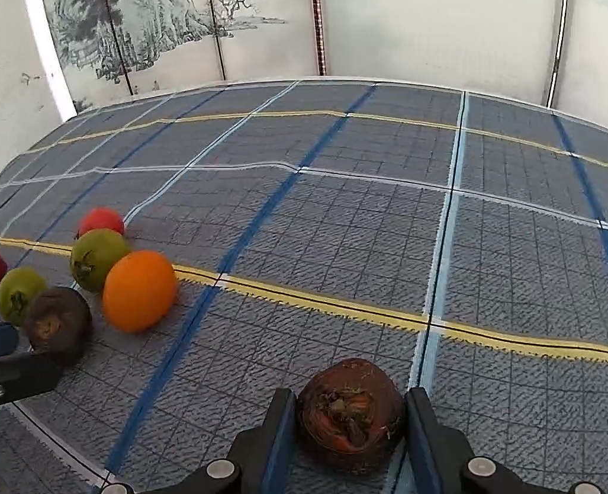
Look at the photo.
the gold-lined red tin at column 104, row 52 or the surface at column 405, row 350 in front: gold-lined red tin not visible
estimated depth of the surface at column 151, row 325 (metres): 0.154
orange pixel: column 139, row 291
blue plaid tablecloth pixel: column 530, row 272
